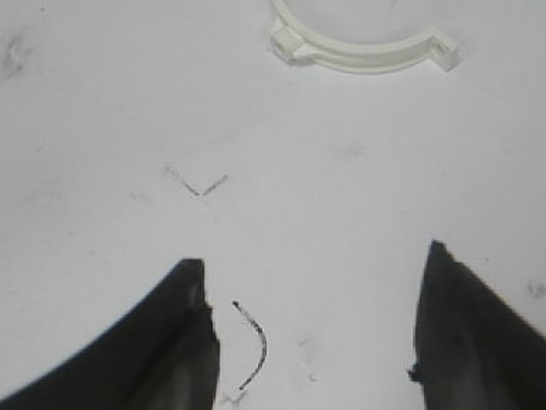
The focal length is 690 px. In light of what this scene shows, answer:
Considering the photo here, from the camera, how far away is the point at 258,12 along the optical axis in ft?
1.402

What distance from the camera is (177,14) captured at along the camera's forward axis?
0.431m

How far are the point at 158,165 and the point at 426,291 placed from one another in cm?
28.4

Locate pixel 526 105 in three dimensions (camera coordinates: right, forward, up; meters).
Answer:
(0.145, 0.386, 0.056)

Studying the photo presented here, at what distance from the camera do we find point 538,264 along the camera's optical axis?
347mm

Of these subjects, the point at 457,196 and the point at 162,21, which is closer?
the point at 457,196

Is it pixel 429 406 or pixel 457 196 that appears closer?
pixel 429 406

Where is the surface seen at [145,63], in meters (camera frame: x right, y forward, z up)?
(-0.076, 0.416, 0.085)

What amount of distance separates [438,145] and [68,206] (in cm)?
20.2

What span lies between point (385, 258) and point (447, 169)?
6.3 cm

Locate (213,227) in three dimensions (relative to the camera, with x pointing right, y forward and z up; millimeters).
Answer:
(-31, 368, -12)

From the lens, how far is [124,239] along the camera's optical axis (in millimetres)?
369

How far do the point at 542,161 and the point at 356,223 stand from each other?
0.357 ft

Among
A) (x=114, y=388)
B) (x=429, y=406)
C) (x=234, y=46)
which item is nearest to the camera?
(x=114, y=388)

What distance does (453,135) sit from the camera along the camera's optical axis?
38.2 cm

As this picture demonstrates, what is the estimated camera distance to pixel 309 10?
16.75 inches

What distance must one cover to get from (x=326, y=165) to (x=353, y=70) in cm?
6.4

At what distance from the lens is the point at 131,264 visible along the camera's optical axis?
363 millimetres

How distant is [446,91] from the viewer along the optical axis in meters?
0.394

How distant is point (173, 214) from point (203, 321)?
26.5 centimetres

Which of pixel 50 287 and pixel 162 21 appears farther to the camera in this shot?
pixel 162 21

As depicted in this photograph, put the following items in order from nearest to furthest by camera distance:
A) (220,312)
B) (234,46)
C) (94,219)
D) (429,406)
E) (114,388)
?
(114,388) → (429,406) → (220,312) → (94,219) → (234,46)

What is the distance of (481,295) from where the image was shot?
0.103 m
